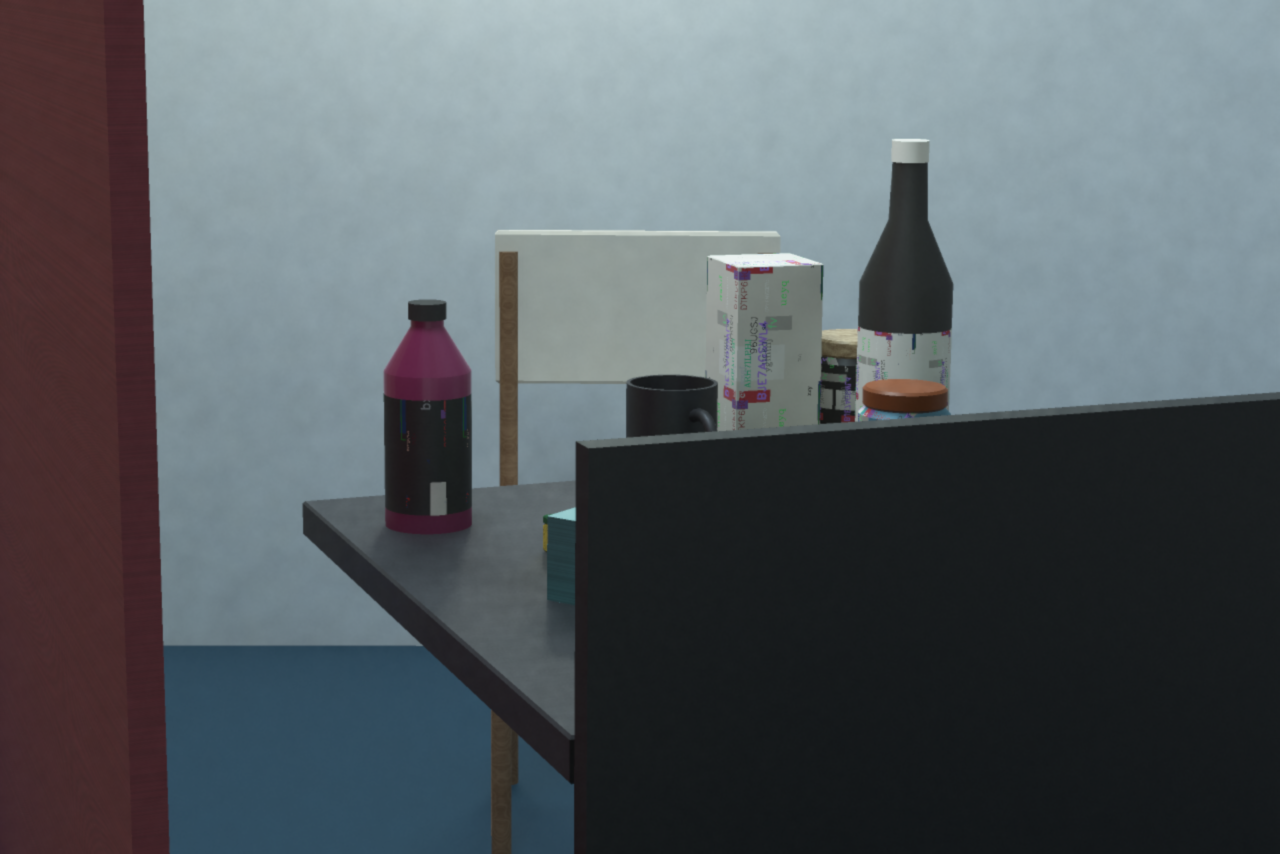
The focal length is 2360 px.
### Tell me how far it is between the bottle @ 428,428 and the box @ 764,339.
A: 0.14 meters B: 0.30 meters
B

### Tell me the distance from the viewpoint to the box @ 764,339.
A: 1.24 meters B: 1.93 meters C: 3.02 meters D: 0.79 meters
B

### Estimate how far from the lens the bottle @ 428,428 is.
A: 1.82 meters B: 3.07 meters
A

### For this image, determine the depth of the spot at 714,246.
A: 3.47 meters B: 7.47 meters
A

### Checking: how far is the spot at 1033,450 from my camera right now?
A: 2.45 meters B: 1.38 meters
B

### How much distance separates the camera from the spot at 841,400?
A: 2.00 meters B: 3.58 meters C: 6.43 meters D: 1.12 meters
A

